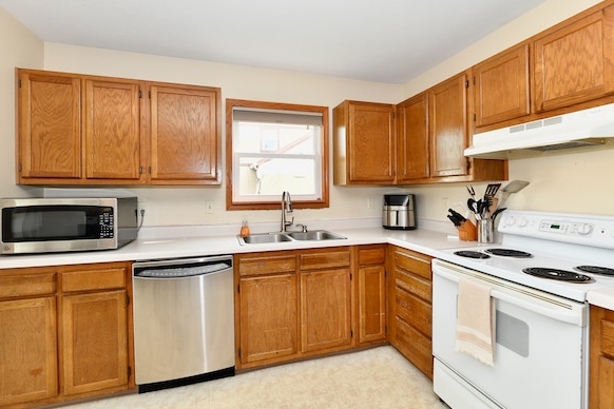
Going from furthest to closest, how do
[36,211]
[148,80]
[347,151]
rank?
[347,151] → [148,80] → [36,211]

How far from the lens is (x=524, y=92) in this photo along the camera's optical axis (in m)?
1.71

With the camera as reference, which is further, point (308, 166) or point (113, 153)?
point (308, 166)

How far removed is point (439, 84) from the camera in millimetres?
2358

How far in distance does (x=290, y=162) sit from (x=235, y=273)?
4.23 ft

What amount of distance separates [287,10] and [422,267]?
195cm

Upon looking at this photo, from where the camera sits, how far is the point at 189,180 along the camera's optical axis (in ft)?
7.69

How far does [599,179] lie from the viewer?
5.39ft

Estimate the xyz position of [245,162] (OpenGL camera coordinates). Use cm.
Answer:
(-59, 40, -286)

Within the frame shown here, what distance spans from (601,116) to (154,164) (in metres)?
2.64

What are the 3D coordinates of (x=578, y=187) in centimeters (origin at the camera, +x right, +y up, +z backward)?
(158, 10, -174)

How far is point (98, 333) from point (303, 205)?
185cm

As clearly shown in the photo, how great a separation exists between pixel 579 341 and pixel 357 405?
1257mm

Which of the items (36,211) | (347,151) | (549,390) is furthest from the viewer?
(347,151)

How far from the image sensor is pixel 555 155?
6.11 ft

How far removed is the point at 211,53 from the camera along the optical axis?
2509 mm

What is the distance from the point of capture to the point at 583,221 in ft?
5.33

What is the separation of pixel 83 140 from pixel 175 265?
112cm

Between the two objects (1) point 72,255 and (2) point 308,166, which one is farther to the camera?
(2) point 308,166

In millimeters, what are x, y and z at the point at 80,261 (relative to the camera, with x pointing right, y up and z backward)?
(-1381, -349, -1840)

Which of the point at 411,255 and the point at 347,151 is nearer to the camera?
the point at 411,255

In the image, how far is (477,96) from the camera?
2.03 m

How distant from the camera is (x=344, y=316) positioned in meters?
2.43
